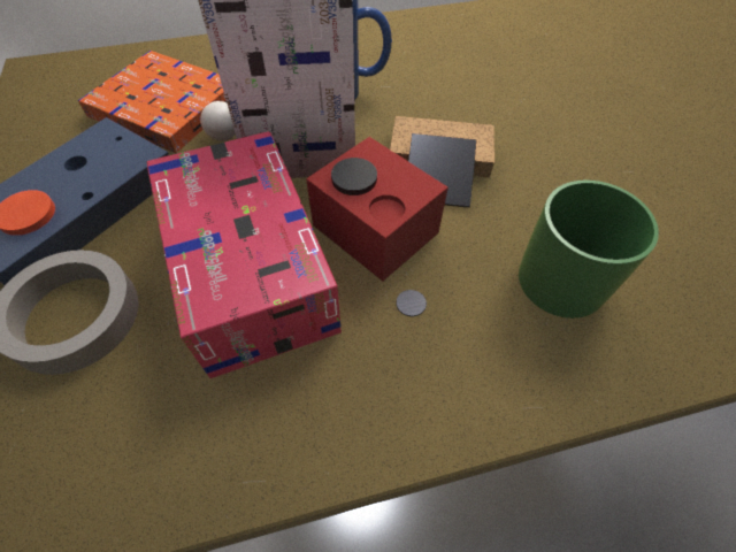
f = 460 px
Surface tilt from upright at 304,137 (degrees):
0
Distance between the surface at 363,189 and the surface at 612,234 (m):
0.208
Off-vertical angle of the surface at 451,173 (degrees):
65
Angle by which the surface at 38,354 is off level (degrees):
1
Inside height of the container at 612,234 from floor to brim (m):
0.078
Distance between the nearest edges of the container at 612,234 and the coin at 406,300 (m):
0.085
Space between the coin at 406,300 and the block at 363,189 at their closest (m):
0.020
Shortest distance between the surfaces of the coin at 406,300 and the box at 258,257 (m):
0.052
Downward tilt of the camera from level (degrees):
56
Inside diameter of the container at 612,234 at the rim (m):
0.074
